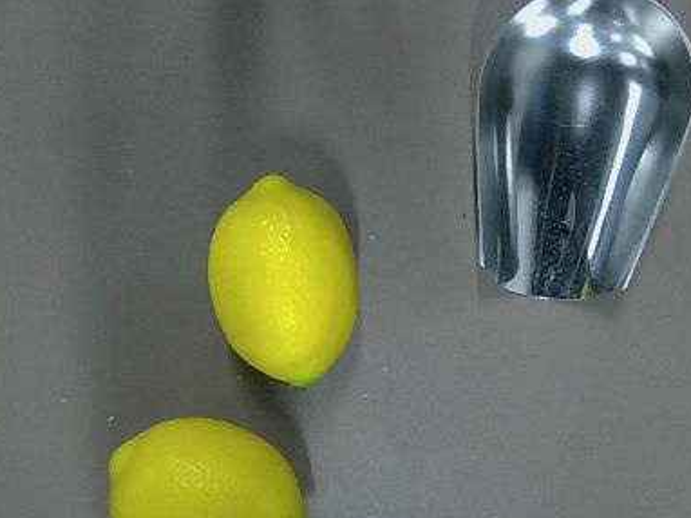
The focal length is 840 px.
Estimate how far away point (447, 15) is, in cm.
40.7
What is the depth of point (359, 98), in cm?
40.7
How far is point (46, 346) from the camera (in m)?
0.404
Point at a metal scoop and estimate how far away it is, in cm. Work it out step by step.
Position in the image: (588, 73)
Endpoints: (500, 31), (682, 31)
Span in the image = 682 - 500 = 182 px
Real span ≈ 7.9 cm
Distance from the camera = focal length * real span / span in the image = 840 * 7.9 / 182 = 36.5 cm
